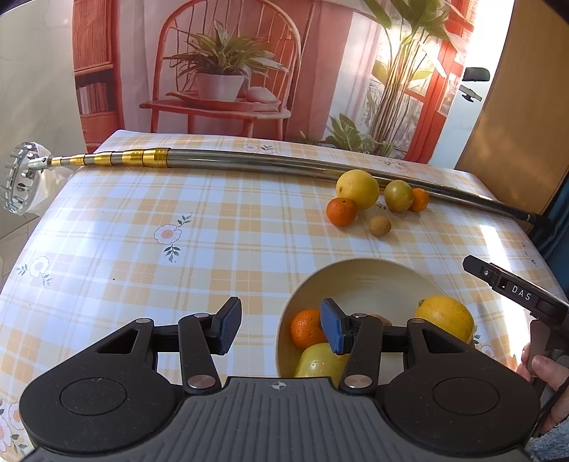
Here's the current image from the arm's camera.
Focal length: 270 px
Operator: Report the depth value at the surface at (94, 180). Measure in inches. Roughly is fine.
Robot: 13 inches
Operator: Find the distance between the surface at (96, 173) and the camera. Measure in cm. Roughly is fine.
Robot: 34 centimeters
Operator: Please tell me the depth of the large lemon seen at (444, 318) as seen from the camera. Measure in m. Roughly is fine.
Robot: 0.19 meters
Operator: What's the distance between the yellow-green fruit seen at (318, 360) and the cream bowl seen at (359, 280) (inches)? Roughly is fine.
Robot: 5 inches
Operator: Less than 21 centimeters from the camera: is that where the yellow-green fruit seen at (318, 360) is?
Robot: yes
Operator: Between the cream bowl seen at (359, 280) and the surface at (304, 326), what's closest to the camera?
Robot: the surface at (304, 326)
